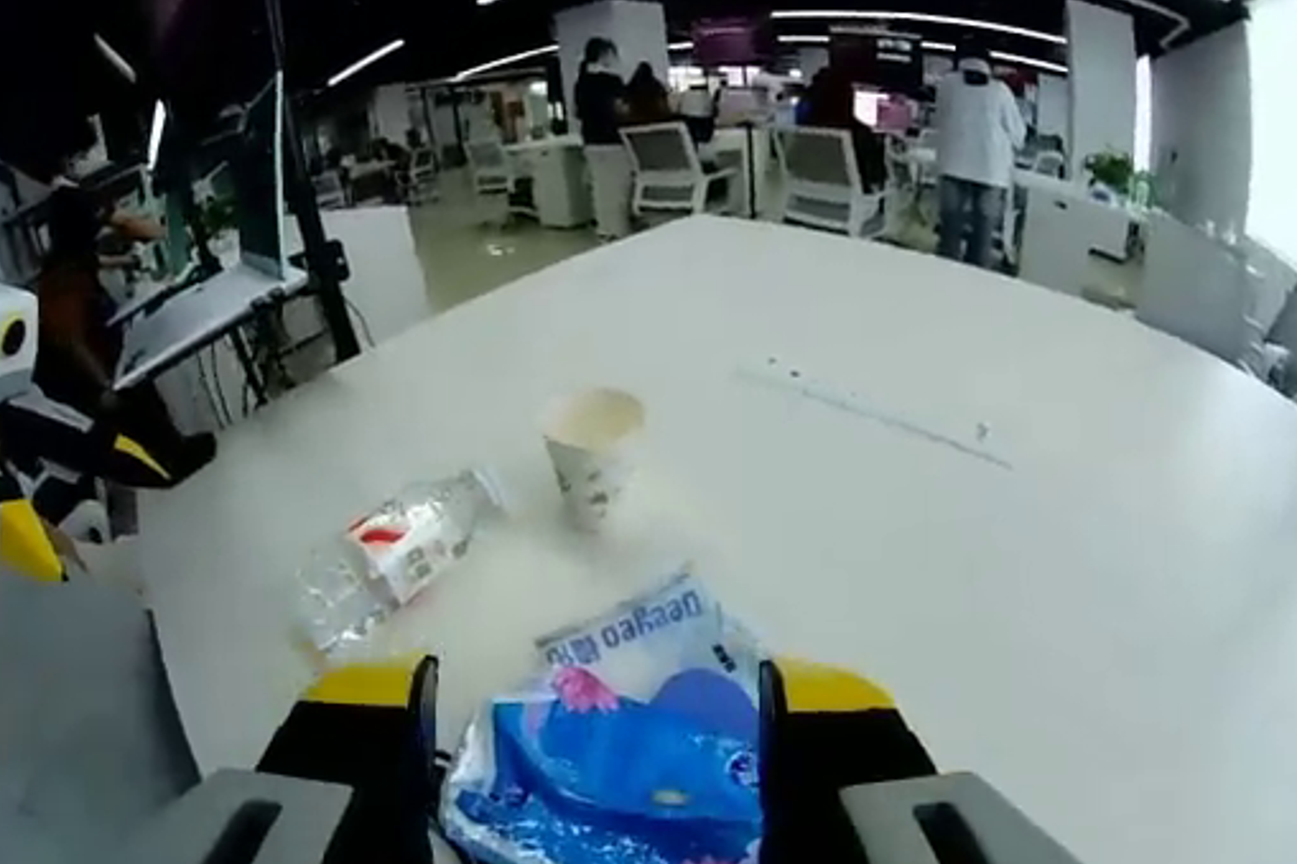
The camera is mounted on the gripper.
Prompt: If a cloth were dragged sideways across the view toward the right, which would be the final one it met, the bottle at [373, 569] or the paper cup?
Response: the paper cup

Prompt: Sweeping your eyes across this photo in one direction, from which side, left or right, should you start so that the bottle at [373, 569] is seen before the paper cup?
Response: left

